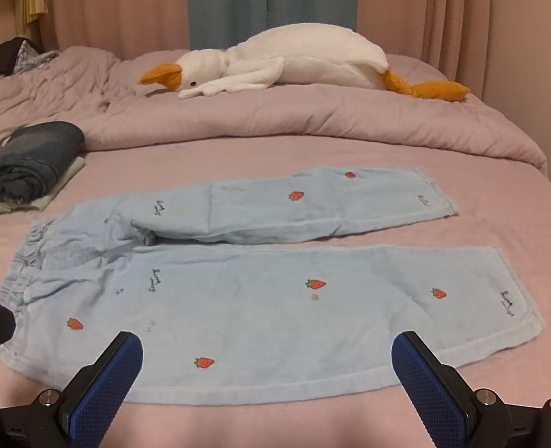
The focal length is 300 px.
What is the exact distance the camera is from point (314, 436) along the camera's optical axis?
7.15 inches

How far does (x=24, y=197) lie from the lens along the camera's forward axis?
410 millimetres

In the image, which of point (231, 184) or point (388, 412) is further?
point (231, 184)

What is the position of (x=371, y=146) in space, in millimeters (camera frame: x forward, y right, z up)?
(558, 192, 156)

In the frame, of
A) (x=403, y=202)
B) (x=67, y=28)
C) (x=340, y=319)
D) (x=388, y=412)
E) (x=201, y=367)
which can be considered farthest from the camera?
(x=67, y=28)

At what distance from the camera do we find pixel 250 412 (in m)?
0.199

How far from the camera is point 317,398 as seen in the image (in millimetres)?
206

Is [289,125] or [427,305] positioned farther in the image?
[289,125]

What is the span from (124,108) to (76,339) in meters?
0.567

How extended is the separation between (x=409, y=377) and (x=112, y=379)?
0.099 metres

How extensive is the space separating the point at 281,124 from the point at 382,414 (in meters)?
0.525

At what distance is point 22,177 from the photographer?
0.403 meters

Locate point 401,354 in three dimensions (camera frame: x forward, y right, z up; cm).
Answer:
(9.3, 4.6, -4.6)

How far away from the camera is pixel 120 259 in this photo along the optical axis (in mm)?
321

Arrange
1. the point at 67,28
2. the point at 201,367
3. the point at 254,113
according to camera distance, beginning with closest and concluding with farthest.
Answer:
the point at 201,367 → the point at 254,113 → the point at 67,28

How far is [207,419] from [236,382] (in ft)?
0.133

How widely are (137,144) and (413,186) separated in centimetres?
55.7

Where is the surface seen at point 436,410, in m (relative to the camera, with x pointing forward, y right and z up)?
(0.065, 0.048, -0.054)

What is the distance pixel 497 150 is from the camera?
541 millimetres

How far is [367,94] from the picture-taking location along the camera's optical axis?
621 millimetres

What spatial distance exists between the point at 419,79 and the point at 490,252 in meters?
0.705

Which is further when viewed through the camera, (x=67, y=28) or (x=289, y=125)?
(x=67, y=28)

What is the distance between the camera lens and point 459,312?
264 millimetres
